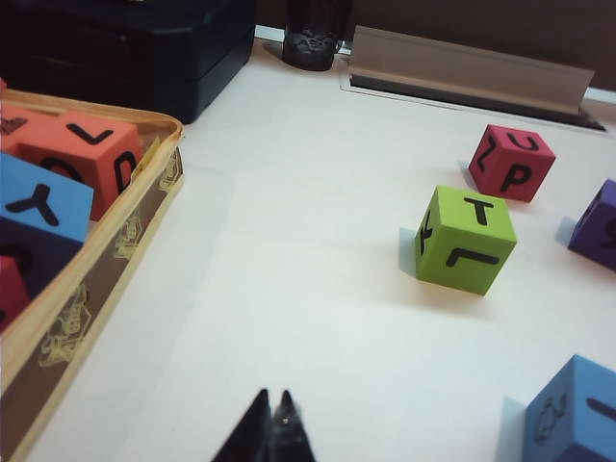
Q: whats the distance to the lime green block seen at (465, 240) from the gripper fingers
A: around 219 mm
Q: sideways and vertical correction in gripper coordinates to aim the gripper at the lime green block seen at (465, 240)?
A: right by 104 mm; down by 63 mm
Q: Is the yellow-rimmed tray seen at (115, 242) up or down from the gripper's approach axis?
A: down
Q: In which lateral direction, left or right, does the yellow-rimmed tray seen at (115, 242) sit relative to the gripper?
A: left
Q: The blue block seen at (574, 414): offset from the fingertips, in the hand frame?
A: right by 119 mm; down by 79 mm; forward by 62 mm
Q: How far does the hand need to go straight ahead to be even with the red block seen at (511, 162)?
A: around 318 mm
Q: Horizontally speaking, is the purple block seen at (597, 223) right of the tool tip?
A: yes
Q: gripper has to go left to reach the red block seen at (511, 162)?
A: no
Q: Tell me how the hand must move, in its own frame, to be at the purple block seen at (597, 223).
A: right by 233 mm; down by 86 mm; forward by 250 mm
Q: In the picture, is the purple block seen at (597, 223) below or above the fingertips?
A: above
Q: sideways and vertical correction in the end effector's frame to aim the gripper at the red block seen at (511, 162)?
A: right by 184 mm; down by 59 mm
